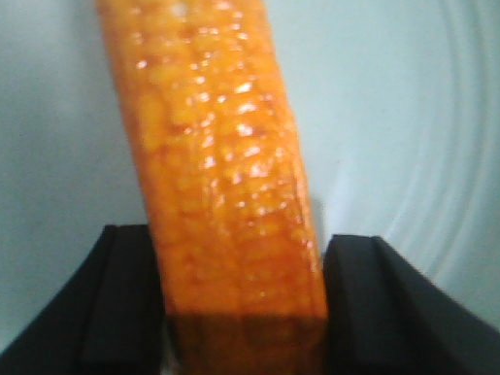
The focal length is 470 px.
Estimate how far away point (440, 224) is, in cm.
14.2
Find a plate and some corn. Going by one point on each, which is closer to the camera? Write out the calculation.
Plate: pixel (420, 91), depth ≈ 14.0 cm
Corn: pixel (206, 121), depth ≈ 8.9 cm
Depths: 8.9 < 14.0
Answer: corn
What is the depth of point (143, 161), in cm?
9.0
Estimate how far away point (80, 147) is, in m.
0.121
